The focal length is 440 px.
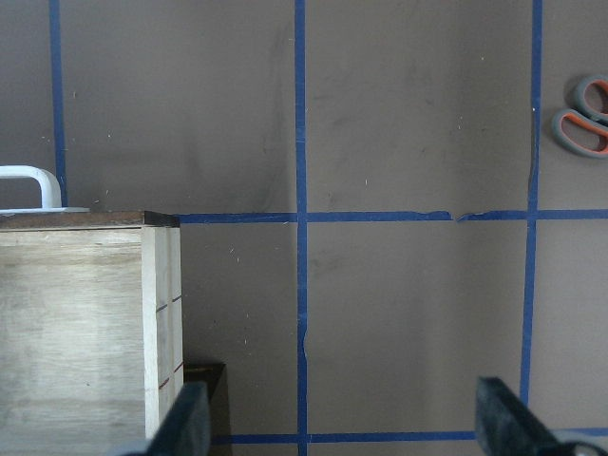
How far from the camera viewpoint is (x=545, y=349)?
467mm

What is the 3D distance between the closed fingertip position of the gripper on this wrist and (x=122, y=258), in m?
0.237

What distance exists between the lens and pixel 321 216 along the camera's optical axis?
1.481ft

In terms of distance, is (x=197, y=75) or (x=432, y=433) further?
(x=432, y=433)

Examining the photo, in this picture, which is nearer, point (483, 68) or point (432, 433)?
point (483, 68)

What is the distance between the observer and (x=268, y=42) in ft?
1.421

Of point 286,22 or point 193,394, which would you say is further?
point 286,22

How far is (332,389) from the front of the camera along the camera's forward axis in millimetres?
469

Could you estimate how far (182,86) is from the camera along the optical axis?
1.434ft

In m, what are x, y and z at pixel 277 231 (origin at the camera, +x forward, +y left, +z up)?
(0.452, 0.028, -0.002)

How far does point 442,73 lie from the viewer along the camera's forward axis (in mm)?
438

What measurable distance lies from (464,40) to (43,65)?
41.6cm

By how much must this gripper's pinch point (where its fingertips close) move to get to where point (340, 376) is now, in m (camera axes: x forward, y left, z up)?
(0.308, -0.025, -0.098)

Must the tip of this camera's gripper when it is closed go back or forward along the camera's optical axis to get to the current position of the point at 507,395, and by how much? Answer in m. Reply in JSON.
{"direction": "back", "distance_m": 0.031}

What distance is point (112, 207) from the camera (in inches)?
17.65

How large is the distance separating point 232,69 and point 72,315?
26.7 centimetres

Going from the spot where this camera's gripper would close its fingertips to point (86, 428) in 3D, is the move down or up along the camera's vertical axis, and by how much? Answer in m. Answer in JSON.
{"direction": "down", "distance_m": 0.096}

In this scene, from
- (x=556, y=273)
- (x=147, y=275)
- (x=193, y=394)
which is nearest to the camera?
(x=193, y=394)

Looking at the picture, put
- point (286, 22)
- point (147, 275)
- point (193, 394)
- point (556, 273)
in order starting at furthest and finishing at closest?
point (556, 273) → point (286, 22) → point (147, 275) → point (193, 394)

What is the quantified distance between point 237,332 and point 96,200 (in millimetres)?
197

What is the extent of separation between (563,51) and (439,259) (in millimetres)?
241

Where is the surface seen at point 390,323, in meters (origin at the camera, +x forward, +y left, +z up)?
(0.463, -0.090, -0.098)

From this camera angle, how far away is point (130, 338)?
1.111 feet

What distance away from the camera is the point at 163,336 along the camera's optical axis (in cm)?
30.4

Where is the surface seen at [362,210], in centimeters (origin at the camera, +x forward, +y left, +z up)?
(45.1, -5.8, 2.0)

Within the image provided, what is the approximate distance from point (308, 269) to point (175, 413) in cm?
33.5

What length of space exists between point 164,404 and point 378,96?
13.15 inches
